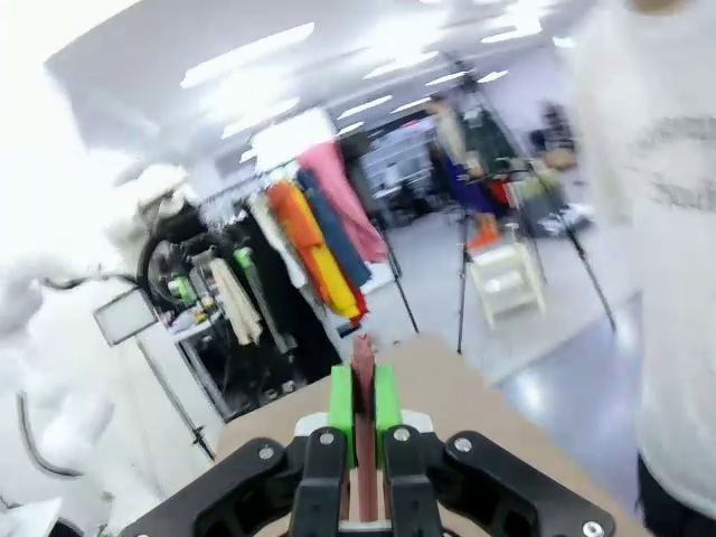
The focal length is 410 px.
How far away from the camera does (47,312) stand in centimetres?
125.6

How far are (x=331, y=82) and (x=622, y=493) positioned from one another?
4.611m

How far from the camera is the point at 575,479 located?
0.425 metres

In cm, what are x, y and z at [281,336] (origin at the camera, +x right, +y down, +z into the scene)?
(-38.6, 28.5, 200.5)

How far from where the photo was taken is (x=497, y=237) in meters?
4.523

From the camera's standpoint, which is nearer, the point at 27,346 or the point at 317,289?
the point at 27,346

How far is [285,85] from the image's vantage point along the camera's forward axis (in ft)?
13.028

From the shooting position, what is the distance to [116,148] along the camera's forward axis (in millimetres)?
3411

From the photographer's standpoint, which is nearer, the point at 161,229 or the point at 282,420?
the point at 161,229

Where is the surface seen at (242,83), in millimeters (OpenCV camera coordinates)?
(-1136, -1920, 3559)

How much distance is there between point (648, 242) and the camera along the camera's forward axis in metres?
0.369

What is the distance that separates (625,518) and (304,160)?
6.363ft

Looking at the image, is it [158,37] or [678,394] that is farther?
[158,37]

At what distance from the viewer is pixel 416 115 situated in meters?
5.546

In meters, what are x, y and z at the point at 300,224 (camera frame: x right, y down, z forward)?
(-0.270, -0.257, 1.878)

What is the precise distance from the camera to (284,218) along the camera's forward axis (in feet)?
6.231

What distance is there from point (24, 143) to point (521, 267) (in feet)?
10.903

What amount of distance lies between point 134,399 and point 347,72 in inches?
158.84

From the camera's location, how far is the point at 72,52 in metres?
2.039

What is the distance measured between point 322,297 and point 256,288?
1.099 feet

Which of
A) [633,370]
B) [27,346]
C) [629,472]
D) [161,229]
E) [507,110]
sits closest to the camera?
[161,229]

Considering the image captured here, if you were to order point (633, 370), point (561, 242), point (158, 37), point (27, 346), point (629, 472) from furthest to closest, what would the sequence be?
point (561, 242)
point (158, 37)
point (633, 370)
point (629, 472)
point (27, 346)
